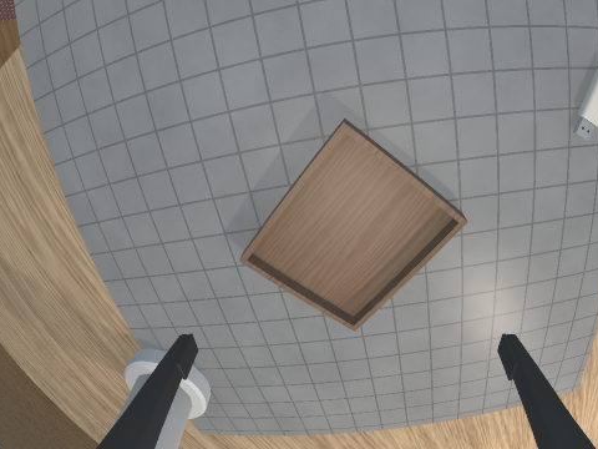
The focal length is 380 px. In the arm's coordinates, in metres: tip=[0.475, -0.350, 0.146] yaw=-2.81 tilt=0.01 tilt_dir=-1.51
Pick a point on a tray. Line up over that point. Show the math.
Tray: at (351, 228)
Where the gripper would land: (349, 200)
Gap right in the image ~ 0.000 m
Gap up in the image ~ -0.020 m
Image right, in the arm's axes = (cos(yaw), sin(yaw)) = (cos(-2.81), sin(-2.81)) = (-0.946, -0.326)
Image up, in the arm's axes = (-sin(yaw), cos(yaw)) = (0.326, -0.946)
Move = gap right * image right + gap up * image up = 0.000 * (-0.946, -0.326) + (-0.020) * (0.326, -0.946) = (-0.007, 0.019) m
New position = tip + move = (0.475, -0.350) + (-0.007, 0.019) = (0.468, -0.331) m
Distance to move = sqrt((-0.007)**2 + 0.019**2) = 0.02025 m
Lined up before the move (within 0.02 m)? 0.02025 >= 0.02, so no
